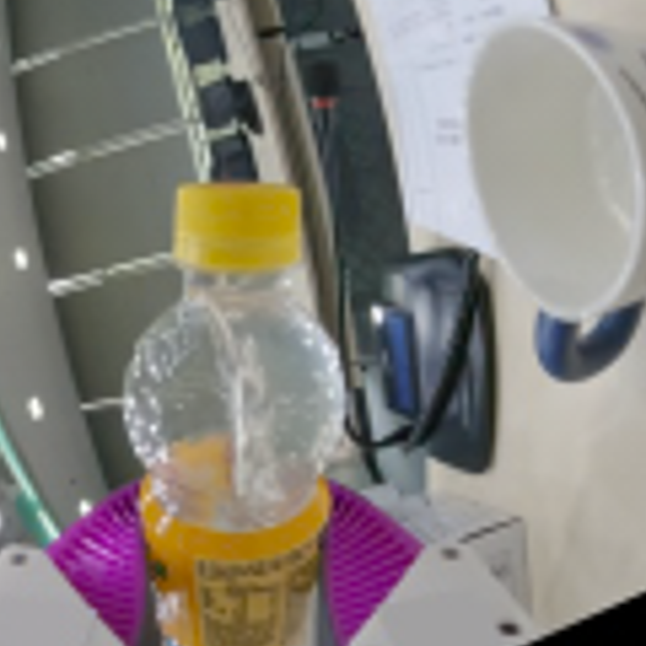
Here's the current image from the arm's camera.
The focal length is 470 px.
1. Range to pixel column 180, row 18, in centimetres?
404.4 cm
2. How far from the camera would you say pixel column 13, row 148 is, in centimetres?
397.7 cm
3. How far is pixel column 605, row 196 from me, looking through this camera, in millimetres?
163 mm
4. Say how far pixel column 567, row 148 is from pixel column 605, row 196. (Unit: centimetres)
2.6 cm
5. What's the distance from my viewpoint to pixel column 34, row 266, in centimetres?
424.1 cm
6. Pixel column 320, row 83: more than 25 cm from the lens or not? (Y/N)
Y
